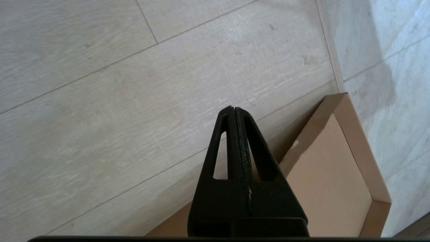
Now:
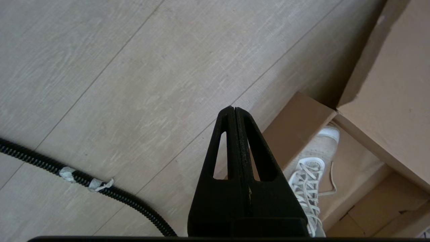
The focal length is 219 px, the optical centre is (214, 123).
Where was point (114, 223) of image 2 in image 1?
out of view
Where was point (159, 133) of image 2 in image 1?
[62, 189]
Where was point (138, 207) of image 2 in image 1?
out of view
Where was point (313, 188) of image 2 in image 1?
out of view
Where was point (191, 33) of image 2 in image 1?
[133, 100]
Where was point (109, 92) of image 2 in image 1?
[15, 131]
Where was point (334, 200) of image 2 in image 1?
out of view
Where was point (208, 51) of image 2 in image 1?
[145, 121]
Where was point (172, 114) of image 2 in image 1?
[86, 172]
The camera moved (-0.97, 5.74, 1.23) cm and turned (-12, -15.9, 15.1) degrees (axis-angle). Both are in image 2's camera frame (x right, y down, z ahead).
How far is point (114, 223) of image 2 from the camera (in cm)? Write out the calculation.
In image 1: out of view, so can't triangulate
Depth by eye ≈ 49.9 cm
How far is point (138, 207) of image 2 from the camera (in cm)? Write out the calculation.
In image 1: out of view, so can't triangulate
Depth by eye ≈ 46.0 cm
